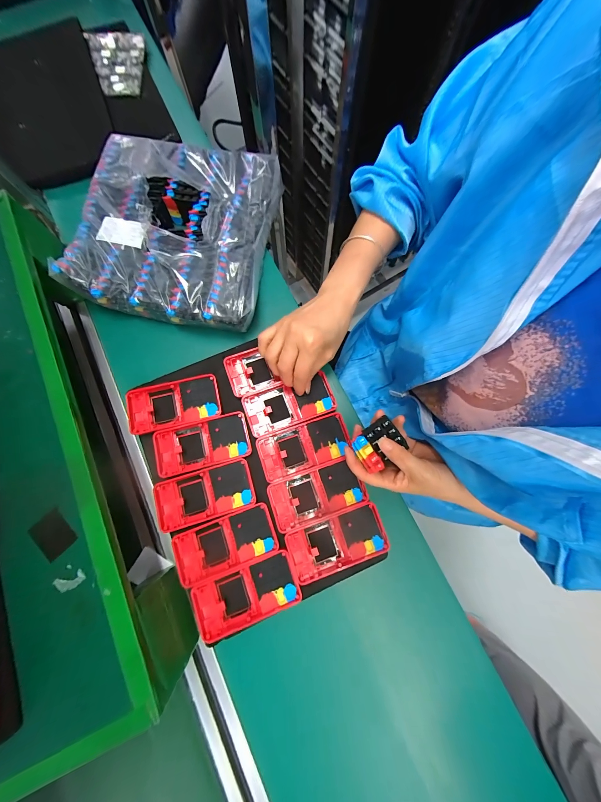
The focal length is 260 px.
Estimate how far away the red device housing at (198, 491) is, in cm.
33.7
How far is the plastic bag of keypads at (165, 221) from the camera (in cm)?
39.0
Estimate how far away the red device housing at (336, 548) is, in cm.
33.4
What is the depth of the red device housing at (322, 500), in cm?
34.2
